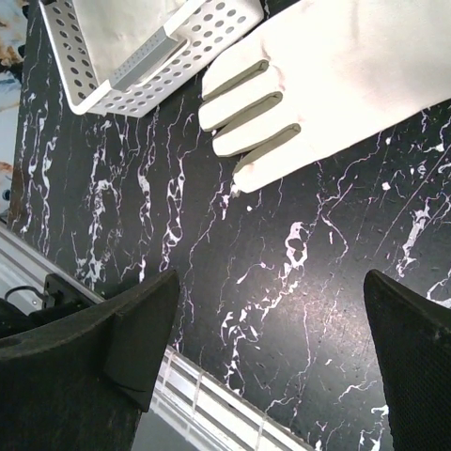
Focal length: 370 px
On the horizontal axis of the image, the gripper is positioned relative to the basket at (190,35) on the right.
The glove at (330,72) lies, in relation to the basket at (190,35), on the right side of it in the image.
